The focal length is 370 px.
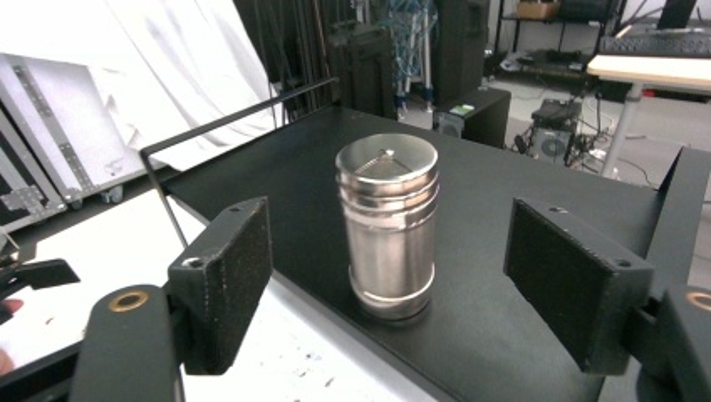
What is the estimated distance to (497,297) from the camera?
0.593 feet

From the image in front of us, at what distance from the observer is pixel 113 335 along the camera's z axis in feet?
0.180

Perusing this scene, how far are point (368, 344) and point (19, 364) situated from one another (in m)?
0.375

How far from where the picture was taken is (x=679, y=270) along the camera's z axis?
0.475 feet

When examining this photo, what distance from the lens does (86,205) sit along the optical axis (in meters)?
1.749

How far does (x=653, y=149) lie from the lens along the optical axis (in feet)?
6.114

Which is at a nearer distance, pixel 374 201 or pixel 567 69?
pixel 374 201

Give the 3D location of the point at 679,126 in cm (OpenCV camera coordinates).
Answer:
(132.1, -30.0, 147.2)

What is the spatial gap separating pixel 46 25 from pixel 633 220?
1866 mm

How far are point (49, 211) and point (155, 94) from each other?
0.701 meters

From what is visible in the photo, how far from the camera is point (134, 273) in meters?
0.431

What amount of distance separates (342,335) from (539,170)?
0.222m

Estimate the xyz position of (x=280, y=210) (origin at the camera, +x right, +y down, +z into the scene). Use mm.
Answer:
(-53, 7, 260)

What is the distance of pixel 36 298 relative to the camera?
411mm

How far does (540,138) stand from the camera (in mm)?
1452

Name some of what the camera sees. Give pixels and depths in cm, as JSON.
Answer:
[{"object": "can", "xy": [386, 228], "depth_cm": 14.3}]

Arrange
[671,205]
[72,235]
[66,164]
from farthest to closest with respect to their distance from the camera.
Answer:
1. [66,164]
2. [72,235]
3. [671,205]

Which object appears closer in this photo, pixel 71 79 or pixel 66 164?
pixel 71 79
